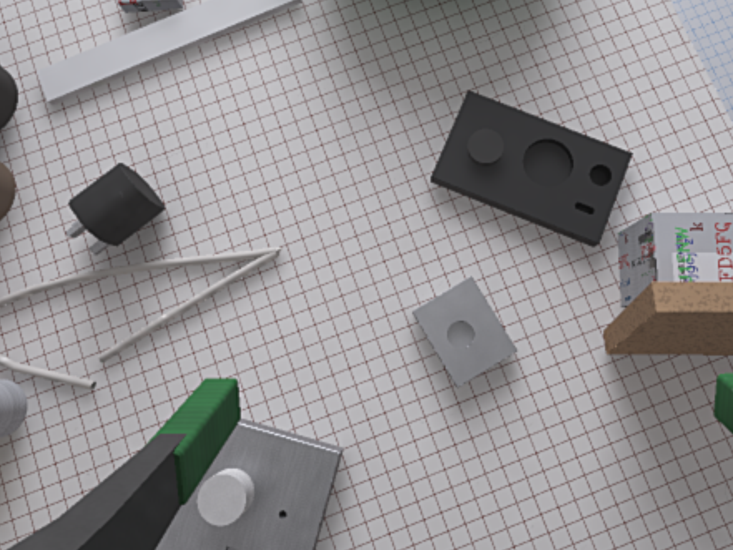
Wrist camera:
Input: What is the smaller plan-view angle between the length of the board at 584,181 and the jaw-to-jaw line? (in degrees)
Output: 23
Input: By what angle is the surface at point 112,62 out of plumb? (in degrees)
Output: 90
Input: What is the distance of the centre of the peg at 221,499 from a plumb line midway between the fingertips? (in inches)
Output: 6
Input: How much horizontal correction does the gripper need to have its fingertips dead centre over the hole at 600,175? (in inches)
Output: 7
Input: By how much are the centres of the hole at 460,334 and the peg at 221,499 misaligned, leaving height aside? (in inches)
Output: 7
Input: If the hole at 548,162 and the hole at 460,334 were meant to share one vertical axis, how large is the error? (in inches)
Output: 5
